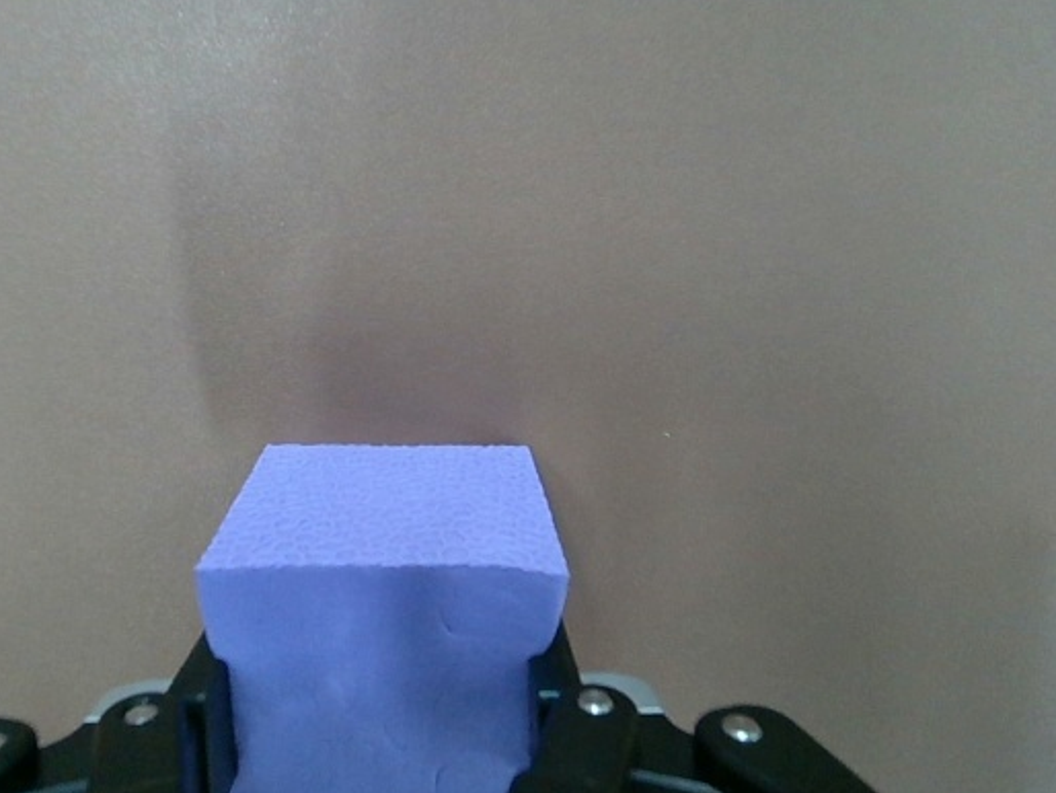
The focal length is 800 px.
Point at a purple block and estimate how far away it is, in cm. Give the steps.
Location: (383, 584)
Edges: (208, 638), (549, 638)
Span in pixels = 549 - 208 = 341 px
True span: about 5.5 cm
Depth = focal length * true span / span in pixels = 800 * 5.5 / 341 = 12.9 cm
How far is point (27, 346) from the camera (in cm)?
17.8
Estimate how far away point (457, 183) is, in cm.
17.4
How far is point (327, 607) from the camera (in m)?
0.127
